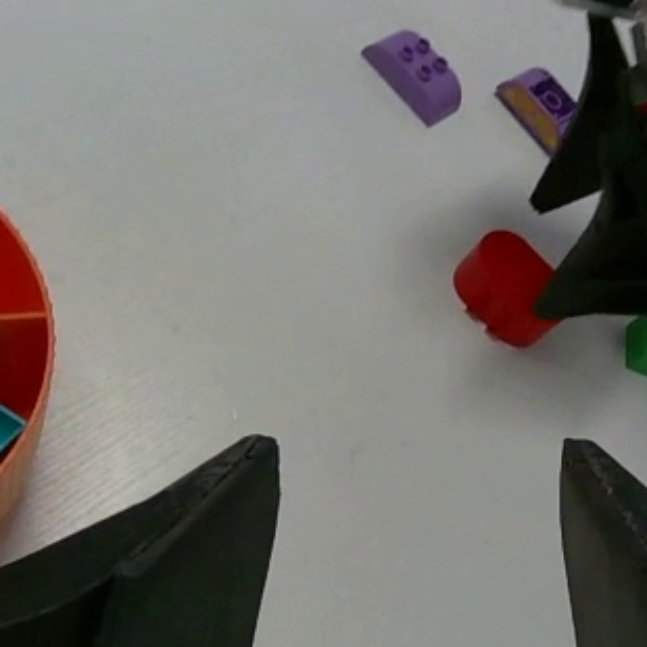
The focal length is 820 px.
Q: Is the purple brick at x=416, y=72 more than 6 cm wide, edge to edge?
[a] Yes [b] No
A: [b]
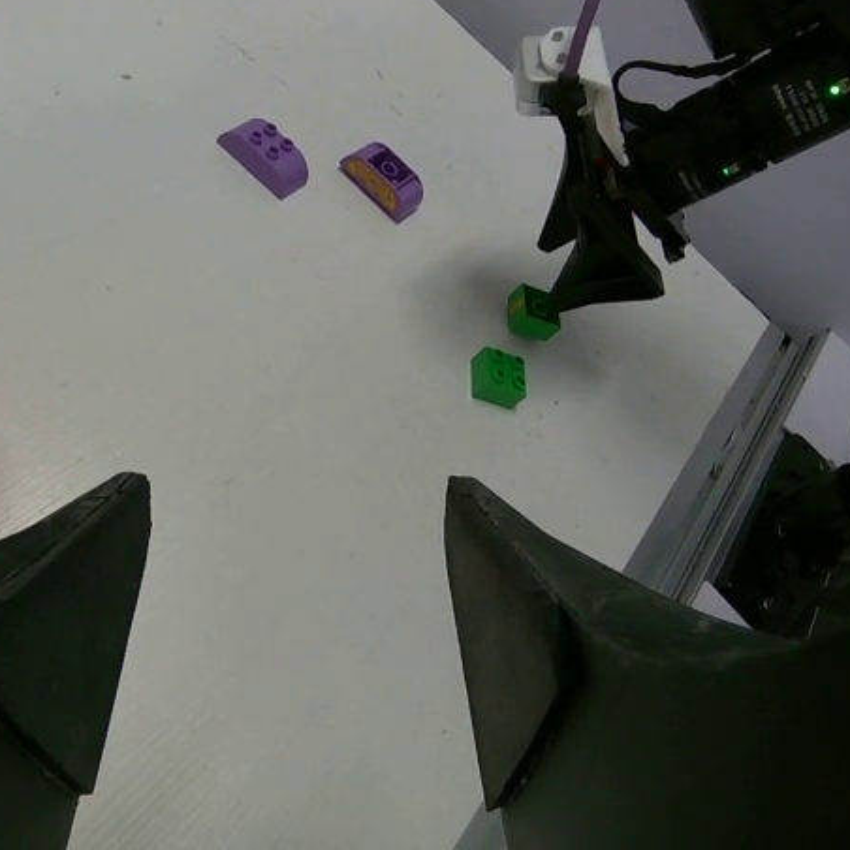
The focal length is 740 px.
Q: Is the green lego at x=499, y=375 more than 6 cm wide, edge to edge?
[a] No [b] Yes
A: [a]
